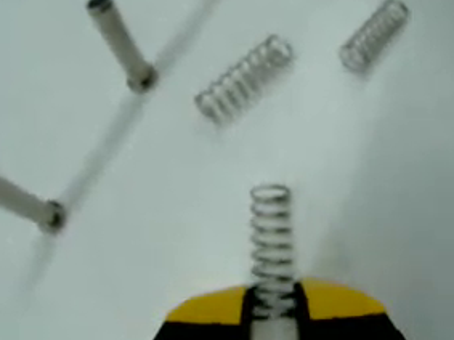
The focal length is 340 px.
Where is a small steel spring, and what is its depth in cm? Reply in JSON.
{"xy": [271, 199], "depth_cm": 13.7}
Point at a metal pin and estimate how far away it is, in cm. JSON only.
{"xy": [106, 16], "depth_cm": 12.4}
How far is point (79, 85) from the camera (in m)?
0.173
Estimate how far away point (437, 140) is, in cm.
14.4
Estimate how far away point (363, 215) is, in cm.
13.1
